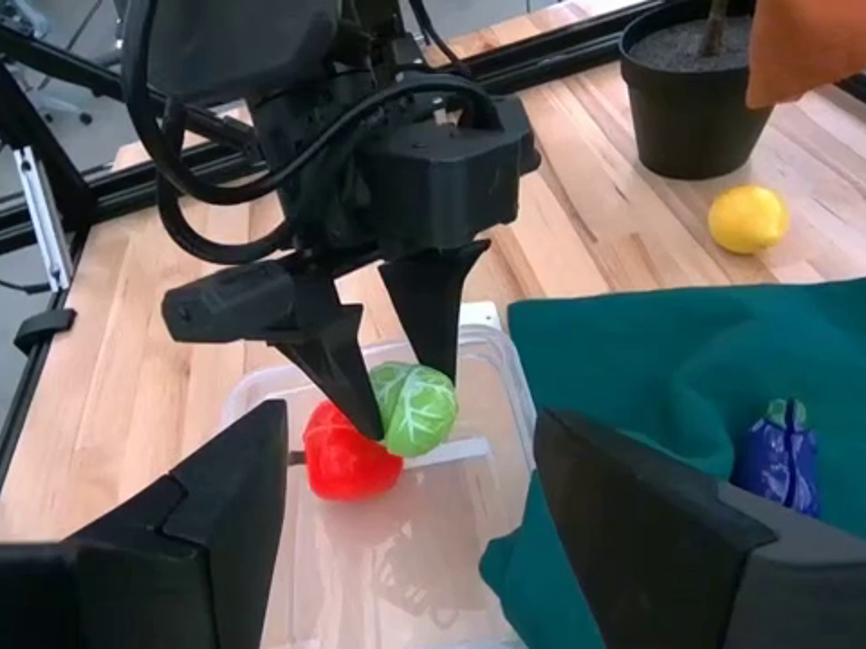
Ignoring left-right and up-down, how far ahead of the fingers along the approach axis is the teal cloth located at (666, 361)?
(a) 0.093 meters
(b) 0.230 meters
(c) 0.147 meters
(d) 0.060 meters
b
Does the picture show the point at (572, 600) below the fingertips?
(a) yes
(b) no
a
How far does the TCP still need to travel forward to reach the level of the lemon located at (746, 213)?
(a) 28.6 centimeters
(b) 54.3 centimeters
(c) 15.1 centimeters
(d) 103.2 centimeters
a
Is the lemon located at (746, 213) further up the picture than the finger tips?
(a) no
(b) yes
b
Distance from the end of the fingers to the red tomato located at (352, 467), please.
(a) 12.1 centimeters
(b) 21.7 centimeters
b
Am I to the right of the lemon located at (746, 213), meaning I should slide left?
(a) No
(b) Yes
a
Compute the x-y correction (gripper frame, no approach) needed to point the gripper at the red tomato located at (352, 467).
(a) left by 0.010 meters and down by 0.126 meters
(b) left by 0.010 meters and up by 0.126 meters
a
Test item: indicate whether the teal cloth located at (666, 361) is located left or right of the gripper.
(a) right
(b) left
a
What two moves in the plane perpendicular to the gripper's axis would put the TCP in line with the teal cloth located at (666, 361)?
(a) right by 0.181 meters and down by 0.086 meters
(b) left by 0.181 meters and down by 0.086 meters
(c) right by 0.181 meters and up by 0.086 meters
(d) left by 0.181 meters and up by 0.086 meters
a
